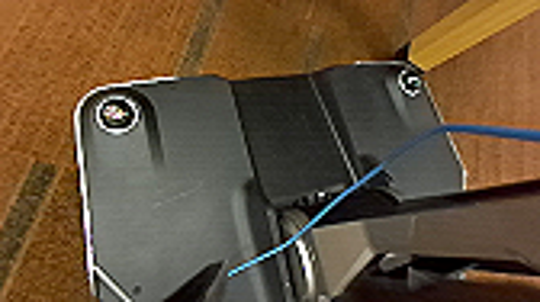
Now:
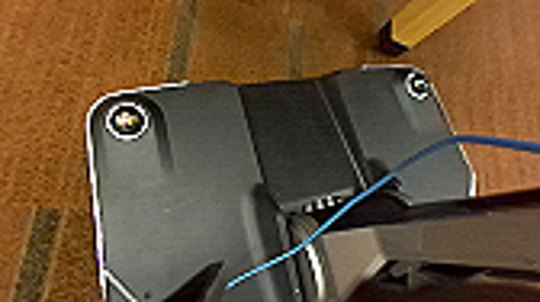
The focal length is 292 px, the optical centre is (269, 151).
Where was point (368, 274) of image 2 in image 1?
[356, 268]
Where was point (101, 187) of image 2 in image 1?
[90, 181]
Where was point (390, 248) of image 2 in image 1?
[378, 242]
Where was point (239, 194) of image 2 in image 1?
[230, 188]
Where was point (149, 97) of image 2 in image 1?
[139, 91]
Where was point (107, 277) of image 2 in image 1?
[97, 272]
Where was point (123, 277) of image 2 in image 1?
[114, 275]
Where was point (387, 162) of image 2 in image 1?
[380, 158]
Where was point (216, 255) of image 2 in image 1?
[208, 250]
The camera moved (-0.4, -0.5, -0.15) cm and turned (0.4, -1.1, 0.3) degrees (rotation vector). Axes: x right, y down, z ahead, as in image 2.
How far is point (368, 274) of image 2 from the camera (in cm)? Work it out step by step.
In image 1: (356, 268)
Lens distortion: small
Corrected for the turn = (356, 268) rotated by (-0.4, 1.1, -0.3) degrees = (363, 271)
Parallax in x = 363 − 368 = -5 px, too small to triangulate
Depth by eye ≈ 28.2 cm
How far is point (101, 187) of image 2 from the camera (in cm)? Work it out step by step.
In image 1: (90, 181)
Lens distortion: small
Corrected for the turn = (90, 181) rotated by (-0.4, 1.1, -0.3) degrees = (98, 184)
Parallax in x = 98 − 101 = -3 px, too small to triangulate
Depth by eye ≈ 37.7 cm
